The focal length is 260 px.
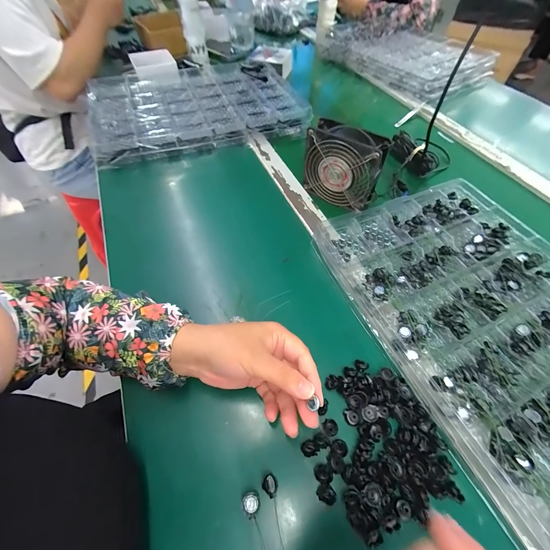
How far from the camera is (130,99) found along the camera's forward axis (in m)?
0.605

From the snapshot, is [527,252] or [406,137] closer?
[527,252]

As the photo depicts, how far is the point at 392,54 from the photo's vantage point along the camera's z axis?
777 mm

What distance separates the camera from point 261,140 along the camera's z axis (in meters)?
0.559

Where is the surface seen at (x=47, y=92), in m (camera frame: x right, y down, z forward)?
(-0.602, -0.484, 0.683)

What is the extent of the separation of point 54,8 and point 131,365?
0.968 m

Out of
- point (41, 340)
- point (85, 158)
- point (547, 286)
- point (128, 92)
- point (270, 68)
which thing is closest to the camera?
point (41, 340)

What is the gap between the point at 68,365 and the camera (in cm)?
27.0

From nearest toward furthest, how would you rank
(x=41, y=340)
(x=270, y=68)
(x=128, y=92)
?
1. (x=41, y=340)
2. (x=128, y=92)
3. (x=270, y=68)

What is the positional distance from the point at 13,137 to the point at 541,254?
52.22 inches

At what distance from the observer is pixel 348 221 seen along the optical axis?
39.1cm

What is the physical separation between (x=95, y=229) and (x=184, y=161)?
0.771 m

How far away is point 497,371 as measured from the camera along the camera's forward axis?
0.279 m

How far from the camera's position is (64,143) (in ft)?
2.613

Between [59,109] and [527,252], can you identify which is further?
[59,109]

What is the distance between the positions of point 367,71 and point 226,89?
456mm

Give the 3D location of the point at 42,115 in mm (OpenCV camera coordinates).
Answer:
(-666, -456, 739)

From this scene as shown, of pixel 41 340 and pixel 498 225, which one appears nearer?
pixel 41 340

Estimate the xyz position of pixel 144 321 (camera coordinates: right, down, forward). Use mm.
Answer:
(-123, 44, 245)

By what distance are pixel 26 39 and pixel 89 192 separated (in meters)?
0.410

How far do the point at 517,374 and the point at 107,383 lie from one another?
601mm

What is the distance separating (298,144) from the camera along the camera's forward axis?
1.840ft

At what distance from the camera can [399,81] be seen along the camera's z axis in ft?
2.372
